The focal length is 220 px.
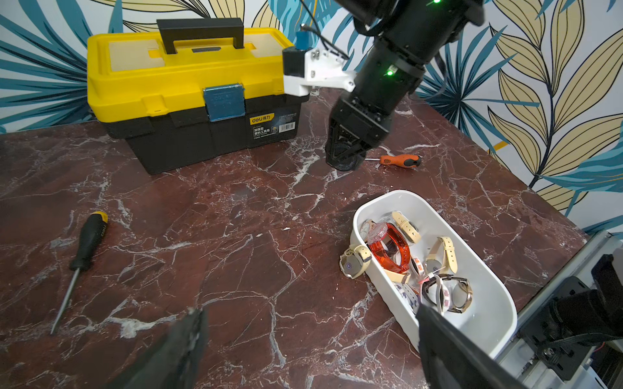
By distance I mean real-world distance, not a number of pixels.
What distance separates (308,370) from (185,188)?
14.14 inches

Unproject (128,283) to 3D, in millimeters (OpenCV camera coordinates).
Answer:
(-265, 122, 317)

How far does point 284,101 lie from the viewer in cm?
44.8

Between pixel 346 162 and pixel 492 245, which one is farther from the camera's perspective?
pixel 492 245

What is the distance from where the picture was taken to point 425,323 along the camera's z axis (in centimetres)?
8.9

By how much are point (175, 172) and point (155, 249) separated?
15.6 centimetres

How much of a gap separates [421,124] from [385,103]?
20.78 inches

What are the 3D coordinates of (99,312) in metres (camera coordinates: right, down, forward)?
(-0.285, 0.150, 0.292)

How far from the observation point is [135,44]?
35.8cm

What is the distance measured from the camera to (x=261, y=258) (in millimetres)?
365

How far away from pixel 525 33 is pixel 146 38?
2.753 ft

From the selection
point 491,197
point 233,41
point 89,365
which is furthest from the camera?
point 491,197

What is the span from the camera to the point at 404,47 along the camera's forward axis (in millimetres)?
198

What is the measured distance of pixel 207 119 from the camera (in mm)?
388

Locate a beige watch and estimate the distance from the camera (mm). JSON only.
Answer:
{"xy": [352, 261], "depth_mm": 351}

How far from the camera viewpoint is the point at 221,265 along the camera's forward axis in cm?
35.0

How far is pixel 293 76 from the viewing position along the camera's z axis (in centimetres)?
26.0

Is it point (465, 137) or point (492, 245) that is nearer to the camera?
point (492, 245)
